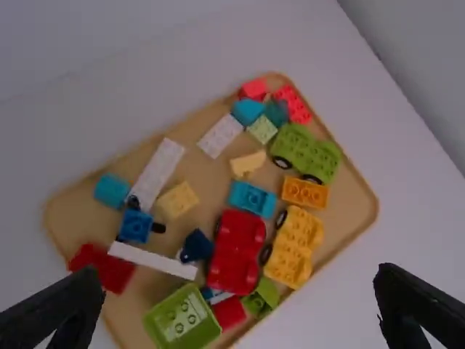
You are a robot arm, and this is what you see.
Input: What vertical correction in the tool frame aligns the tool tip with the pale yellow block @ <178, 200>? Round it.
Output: down 11 cm
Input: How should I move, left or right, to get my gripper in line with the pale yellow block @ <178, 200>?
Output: left
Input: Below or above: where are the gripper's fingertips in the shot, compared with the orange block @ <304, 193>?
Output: below
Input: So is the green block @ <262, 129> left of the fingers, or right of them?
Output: right
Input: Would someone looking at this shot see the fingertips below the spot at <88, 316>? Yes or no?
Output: no
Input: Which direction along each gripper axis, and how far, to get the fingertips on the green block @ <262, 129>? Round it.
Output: right 3 cm, down 4 cm and forward 31 cm
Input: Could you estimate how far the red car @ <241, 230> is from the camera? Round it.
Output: 35 cm
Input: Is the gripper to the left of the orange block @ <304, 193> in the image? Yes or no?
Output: yes
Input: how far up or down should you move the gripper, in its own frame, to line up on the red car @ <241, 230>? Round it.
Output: down 14 cm
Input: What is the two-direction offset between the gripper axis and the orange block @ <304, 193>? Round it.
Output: right 9 cm and down 12 cm
